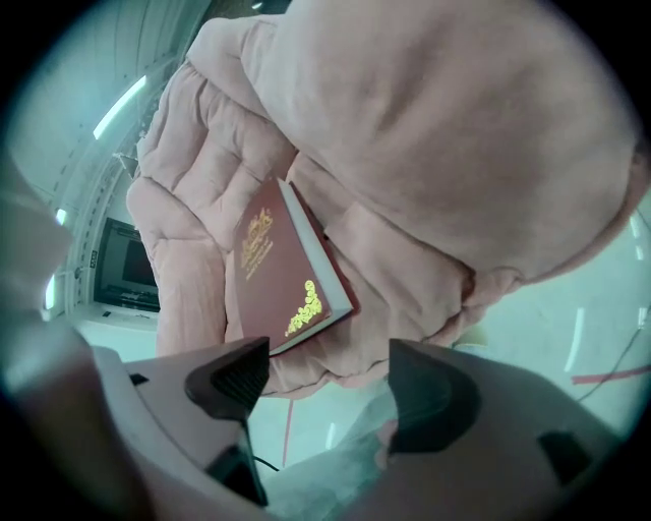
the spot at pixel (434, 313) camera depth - 9.2 cm
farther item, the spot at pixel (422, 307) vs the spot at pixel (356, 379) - the spot at pixel (356, 379)
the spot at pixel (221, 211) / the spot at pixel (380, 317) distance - 43.9 cm
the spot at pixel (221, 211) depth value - 35.0 cm
